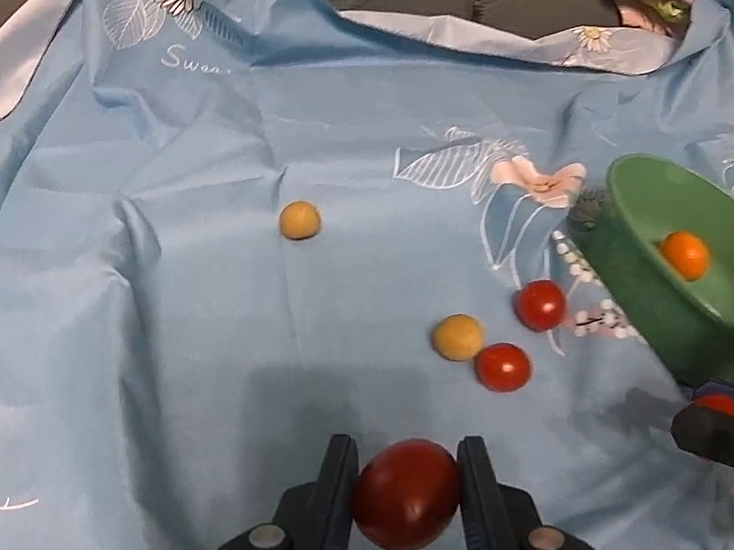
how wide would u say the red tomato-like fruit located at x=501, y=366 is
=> About 3.0 cm.
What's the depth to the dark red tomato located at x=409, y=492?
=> Its depth is about 10.0 cm.
